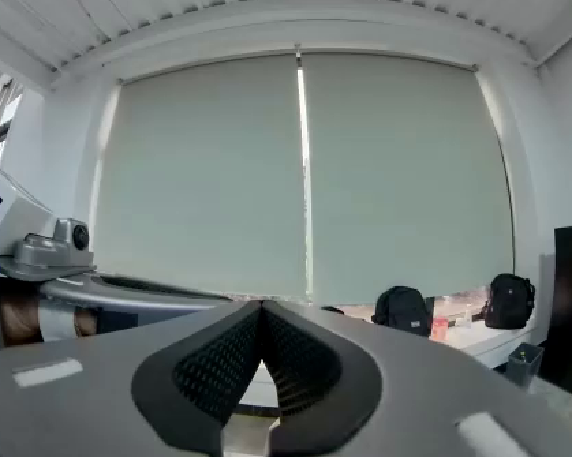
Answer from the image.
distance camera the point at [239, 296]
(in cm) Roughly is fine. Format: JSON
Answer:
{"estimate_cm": 128}
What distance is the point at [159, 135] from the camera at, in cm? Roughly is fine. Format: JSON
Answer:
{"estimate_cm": 134}
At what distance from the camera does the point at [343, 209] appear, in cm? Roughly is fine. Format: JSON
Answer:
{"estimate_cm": 128}
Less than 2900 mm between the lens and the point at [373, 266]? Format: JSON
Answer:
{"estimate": true}
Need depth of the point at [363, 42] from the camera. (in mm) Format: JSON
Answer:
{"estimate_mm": 1232}
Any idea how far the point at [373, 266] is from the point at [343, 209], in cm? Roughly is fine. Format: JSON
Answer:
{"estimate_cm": 40}
